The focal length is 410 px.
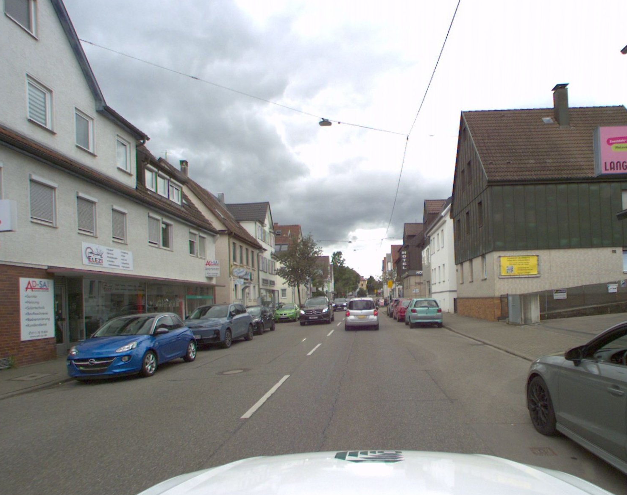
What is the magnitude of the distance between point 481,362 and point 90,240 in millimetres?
13444

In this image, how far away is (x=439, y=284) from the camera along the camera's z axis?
33698 millimetres

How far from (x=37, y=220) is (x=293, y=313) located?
1974 centimetres

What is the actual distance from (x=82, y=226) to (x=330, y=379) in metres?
11.4

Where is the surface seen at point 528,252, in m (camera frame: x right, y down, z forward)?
(10.70, 0.23, 19.28)

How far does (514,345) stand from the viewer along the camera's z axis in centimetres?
1138

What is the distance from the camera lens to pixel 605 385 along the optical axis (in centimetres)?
296

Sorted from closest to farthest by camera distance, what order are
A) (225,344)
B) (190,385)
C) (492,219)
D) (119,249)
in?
1. (190,385)
2. (225,344)
3. (119,249)
4. (492,219)

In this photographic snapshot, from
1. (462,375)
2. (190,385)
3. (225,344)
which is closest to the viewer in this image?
(462,375)

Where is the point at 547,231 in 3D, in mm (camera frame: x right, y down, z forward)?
(11568, -797, 19222)

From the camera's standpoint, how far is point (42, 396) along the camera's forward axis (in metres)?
8.38

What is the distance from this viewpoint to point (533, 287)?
62.5 ft

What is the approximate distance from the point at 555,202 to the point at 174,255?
1906 cm

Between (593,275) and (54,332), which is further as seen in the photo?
(593,275)

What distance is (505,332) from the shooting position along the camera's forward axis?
48.0 ft

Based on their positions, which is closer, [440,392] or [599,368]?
[599,368]

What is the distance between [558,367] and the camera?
12.5ft

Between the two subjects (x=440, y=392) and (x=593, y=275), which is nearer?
(x=440, y=392)

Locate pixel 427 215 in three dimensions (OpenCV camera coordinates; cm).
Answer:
(1112, -296, 3898)

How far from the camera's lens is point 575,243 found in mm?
18978

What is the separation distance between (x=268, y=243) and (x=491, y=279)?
85.4ft

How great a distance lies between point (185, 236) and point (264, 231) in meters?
17.7

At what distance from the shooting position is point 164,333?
10.9 meters
